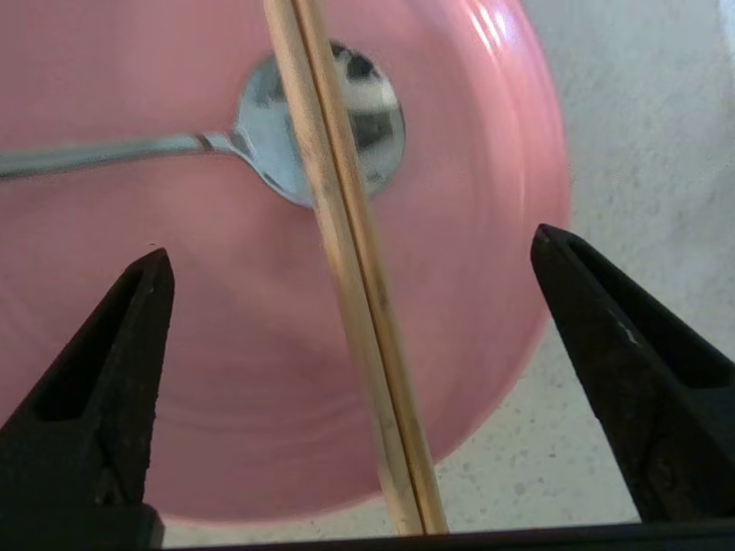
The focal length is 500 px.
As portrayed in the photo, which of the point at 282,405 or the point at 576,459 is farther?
the point at 576,459

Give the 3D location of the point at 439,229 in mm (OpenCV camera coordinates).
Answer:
(25, -16, 180)

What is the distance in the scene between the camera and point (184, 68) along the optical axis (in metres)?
0.15

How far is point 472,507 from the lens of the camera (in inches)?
7.32

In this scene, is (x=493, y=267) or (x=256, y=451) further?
(x=493, y=267)

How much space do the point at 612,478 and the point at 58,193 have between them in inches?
9.30

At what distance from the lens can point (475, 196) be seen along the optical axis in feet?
0.60

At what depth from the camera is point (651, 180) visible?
0.26 m

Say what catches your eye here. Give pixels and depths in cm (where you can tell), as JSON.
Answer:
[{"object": "metal spoon", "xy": [23, 164], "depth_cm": 12.2}, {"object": "salmon-pink plate", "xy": [23, 345]}]

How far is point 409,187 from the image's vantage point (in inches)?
7.13

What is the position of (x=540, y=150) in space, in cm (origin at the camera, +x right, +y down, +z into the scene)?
(6.0, -4.4, 18.0)

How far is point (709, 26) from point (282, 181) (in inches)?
11.15

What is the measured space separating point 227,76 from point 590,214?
170 millimetres

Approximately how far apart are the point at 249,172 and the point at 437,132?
7.1cm

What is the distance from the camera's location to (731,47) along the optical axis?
11.47 inches

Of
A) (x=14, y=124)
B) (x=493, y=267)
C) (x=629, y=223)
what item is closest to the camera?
(x=14, y=124)

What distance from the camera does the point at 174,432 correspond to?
0.12 metres

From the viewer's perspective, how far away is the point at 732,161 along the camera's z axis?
0.30m
